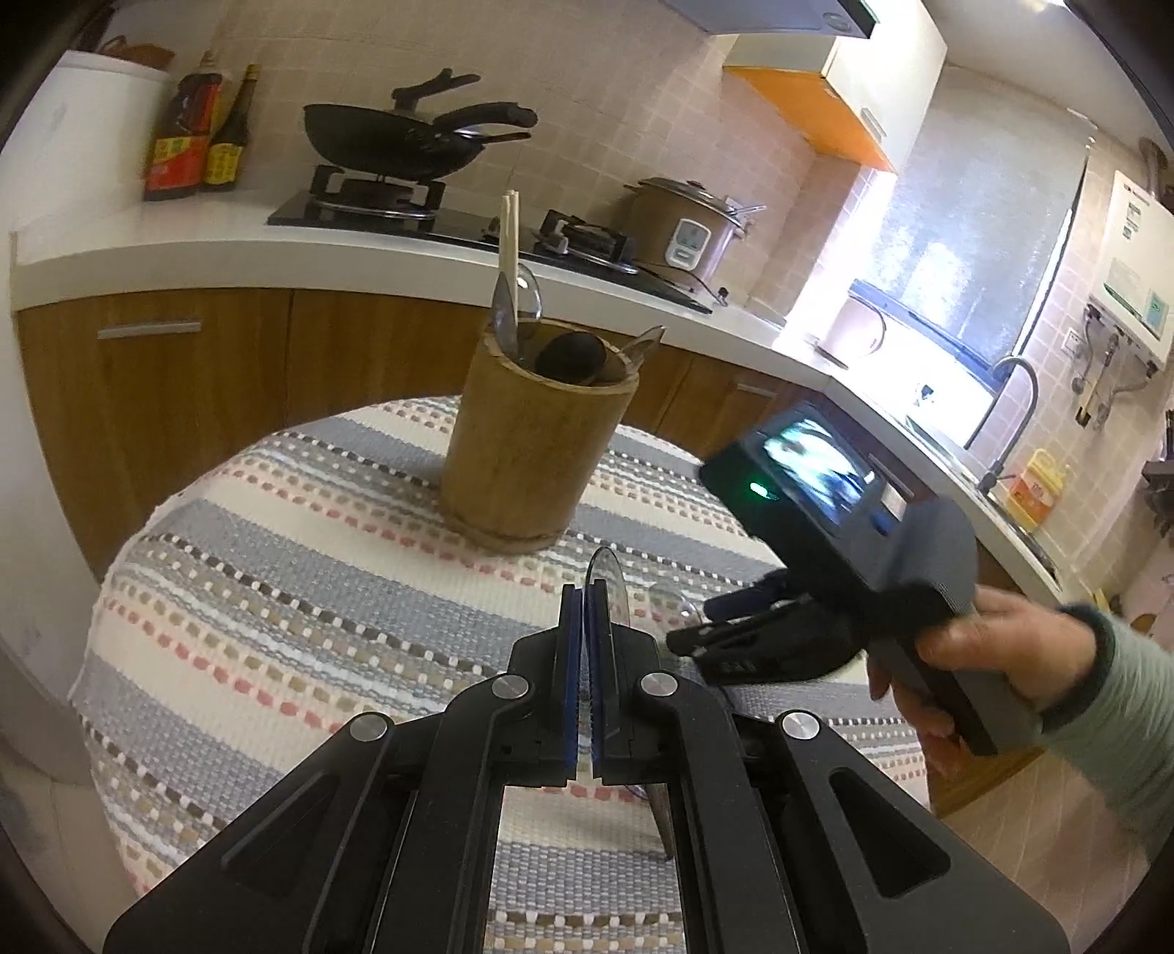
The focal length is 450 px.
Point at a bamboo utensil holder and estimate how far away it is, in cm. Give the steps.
Position in the image: (536, 456)
Opposite edges: (460, 403), (594, 469)
Span in the image = √((594 - 460)² + (469 - 403)²) = 149 px
Physical span ≈ 8.7 cm
Depth = focal length · physical span / span in the image = 450 · 8.7 / 149 = 26.3 cm
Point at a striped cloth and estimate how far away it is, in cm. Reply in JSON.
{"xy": [294, 588], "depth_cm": 20.5}
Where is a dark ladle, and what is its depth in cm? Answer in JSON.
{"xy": [569, 353], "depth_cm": 22.9}
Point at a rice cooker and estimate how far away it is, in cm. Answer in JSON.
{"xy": [687, 224], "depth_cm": 89.3}
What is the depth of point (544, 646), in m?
0.097
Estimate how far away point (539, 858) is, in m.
0.151
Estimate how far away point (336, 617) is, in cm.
20.5
